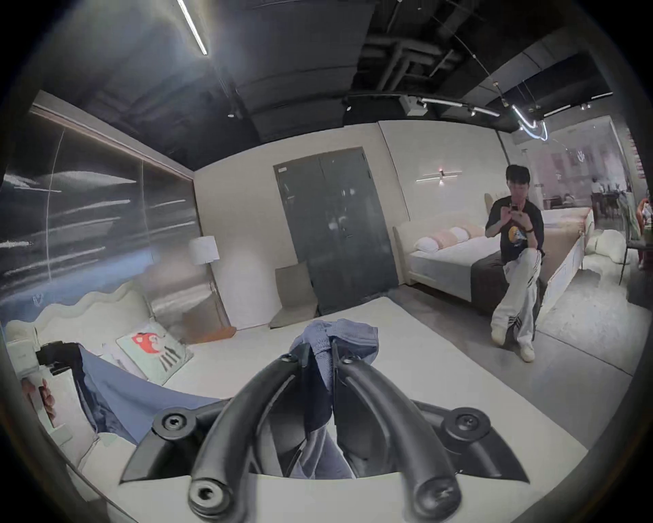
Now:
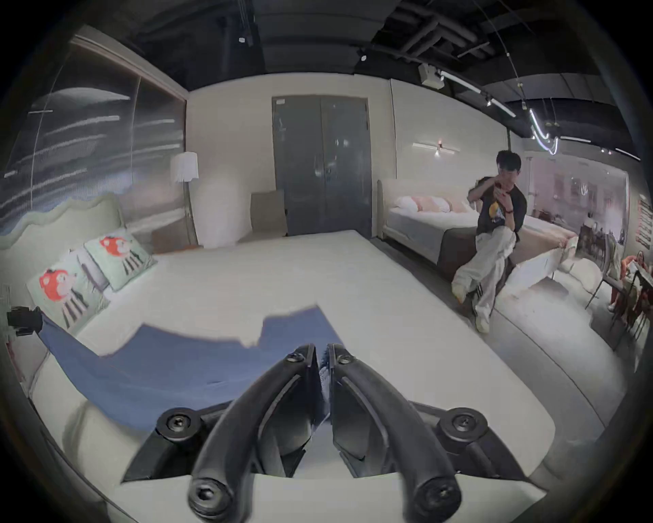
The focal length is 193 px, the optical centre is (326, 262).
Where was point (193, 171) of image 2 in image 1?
[213, 252]
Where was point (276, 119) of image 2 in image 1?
[282, 186]
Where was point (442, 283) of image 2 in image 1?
[481, 321]
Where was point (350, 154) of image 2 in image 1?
[359, 204]
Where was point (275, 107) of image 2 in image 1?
[278, 175]
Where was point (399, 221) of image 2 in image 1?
[423, 265]
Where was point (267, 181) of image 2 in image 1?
[287, 252]
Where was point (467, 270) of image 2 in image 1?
[503, 308]
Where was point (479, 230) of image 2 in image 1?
[504, 258]
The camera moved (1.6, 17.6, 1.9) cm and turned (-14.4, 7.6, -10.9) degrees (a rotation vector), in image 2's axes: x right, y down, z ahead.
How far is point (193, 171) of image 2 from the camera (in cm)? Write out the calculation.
Same point in image 1: (213, 252)
Lens distortion: too large to triangulate
Depth by eye: about 169.8 cm
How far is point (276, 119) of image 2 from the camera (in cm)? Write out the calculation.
Same point in image 1: (282, 186)
Lens distortion: too large to triangulate
Depth by eye: about 220.8 cm
